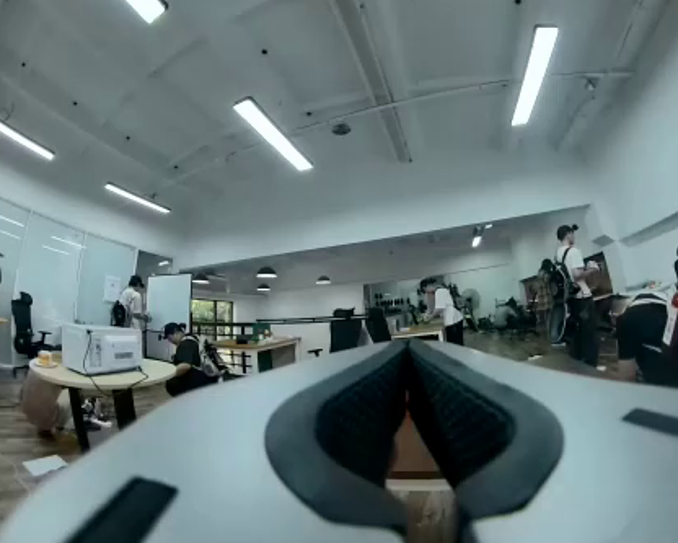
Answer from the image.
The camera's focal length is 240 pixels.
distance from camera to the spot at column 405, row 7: 134 centimeters
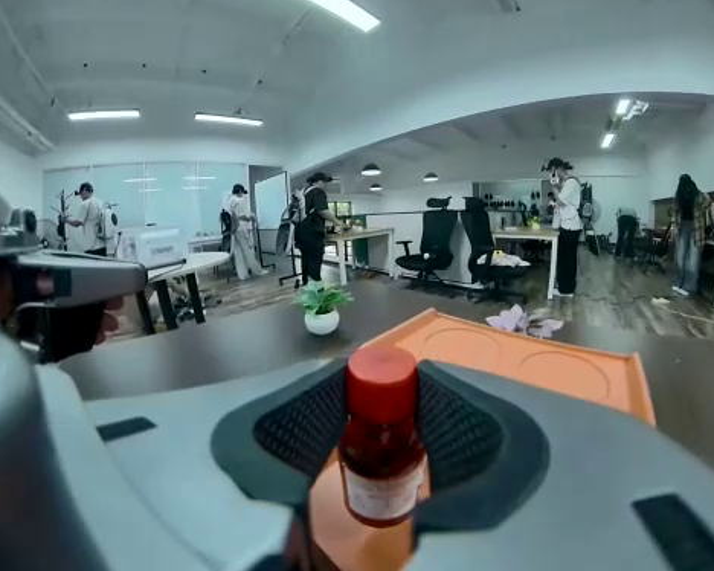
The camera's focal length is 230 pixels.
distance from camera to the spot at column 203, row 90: 310 centimeters
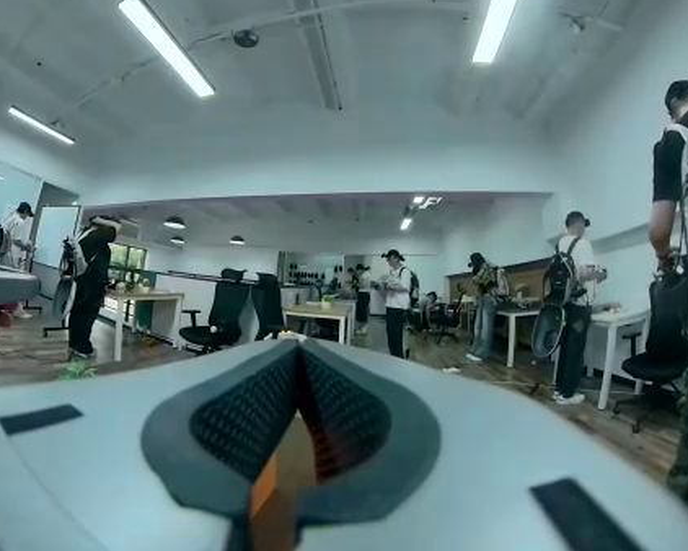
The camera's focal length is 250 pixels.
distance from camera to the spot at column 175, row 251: 498 centimeters
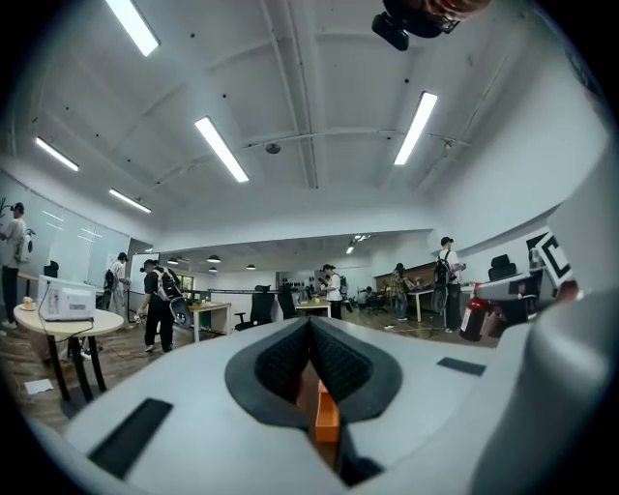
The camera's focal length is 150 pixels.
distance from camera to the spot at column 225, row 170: 284 centimeters
